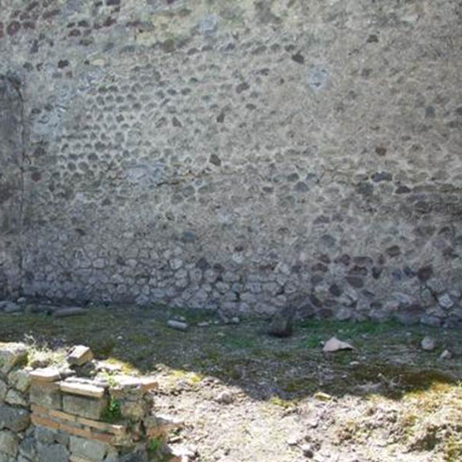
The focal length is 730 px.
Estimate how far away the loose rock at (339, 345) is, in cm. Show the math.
Endpoints: (322, 350), (353, 346)
Real size ≈ 30.7 cm
Apparent size = sqrt((353 - 322)^2 + (350 - 346)^2) = 31 px
Distance = focal length * real size / apparent size = 730 * 30.7 / 31 = 722.9 cm
